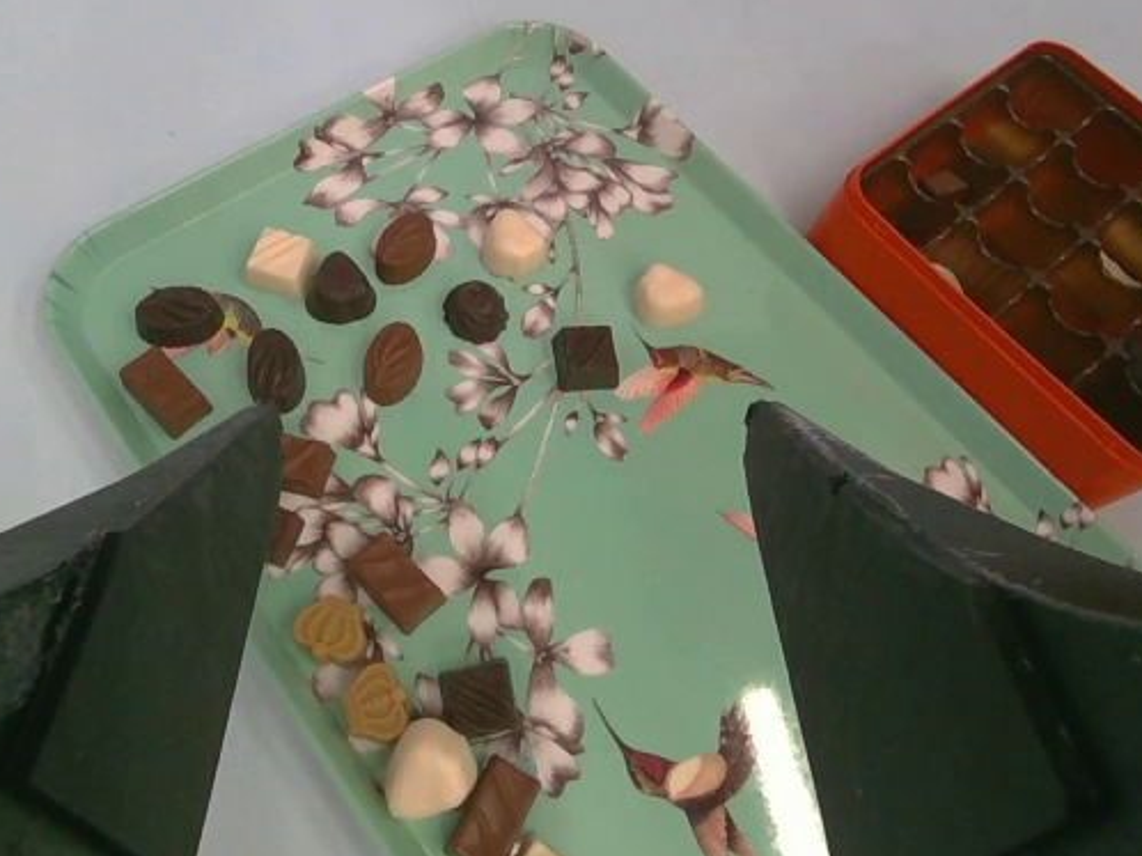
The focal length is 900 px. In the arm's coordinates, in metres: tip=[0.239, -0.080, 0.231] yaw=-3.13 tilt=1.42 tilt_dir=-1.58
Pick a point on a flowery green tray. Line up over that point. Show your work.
Flowery green tray: pixel (588, 547)
Going straight down, the gripper lands at: (457, 660)
Offset right in the image ≈ 0.052 m
Offset up in the image ≈ 0.044 m
Image right, in the arm's axes = (cos(yaw), sin(yaw)) = (cos(-3.13), sin(-3.13)) = (-1.000, -0.012)
Image up, in the arm's axes = (-sin(yaw), cos(yaw)) = (0.012, -1.000)
Move = offset right × image right + offset up × image up = 0.052 × (-1.000, -0.012) + 0.044 × (0.012, -1.000) = (-0.051, -0.045) m
New position = tip + move = (0.239, -0.080) + (-0.051, -0.045) = (0.188, -0.125) m
Distance to move = √((-0.051)² + (-0.045)²) = 0.068 m
Already lined up (within 0.02 m)? 0.068 ≥ 0.02, so no
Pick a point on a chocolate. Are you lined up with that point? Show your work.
Chocolate: pixel (475, 313)
Going straight down, the gripper lands at: (457, 660)
Offset right in the image ≈ 0.004 m
Offset up in the image ≈ 0.145 m
Image right, in the arm's axes = (cos(yaw), sin(yaw)) = (cos(-3.13), sin(-3.13)) = (-1.000, -0.012)
Image up, in the arm's axes = (-sin(yaw), cos(yaw)) = (0.012, -1.000)
Move = offset right × image right + offset up × image up = 0.004 × (-1.000, -0.012) + 0.145 × (0.012, -1.000) = (-0.002, -0.145) m
New position = tip + move = (0.239, -0.080) + (-0.002, -0.145) = (0.237, -0.225) m
Distance to move = √((-0.002)² + (-0.145)²) = 0.145 m
Lined up (within 0.02 m)? 0.145 ≥ 0.02, so no
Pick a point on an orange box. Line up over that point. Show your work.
Orange box: pixel (1046, 232)
Going straight down, the gripper lands at: (457, 660)
Offset right in the image ≈ 0.277 m
Offset up in the image ≈ 0.192 m
Image right, in the arm's axes = (cos(yaw), sin(yaw)) = (cos(-3.13), sin(-3.13)) = (-1.000, -0.012)
Image up, in the arm's axes = (-sin(yaw), cos(yaw)) = (0.012, -1.000)
Move = offset right × image right + offset up × image up = 0.277 × (-1.000, -0.012) + 0.192 × (0.012, -1.000) = (-0.275, -0.195) m
New position = tip + move = (0.239, -0.080) + (-0.275, -0.195) = (-0.036, -0.275) m
Distance to move = √((-0.275)² + (-0.195)²) = 0.337 m
Already lined up (within 0.02 m)? 0.337 ≥ 0.02, so no
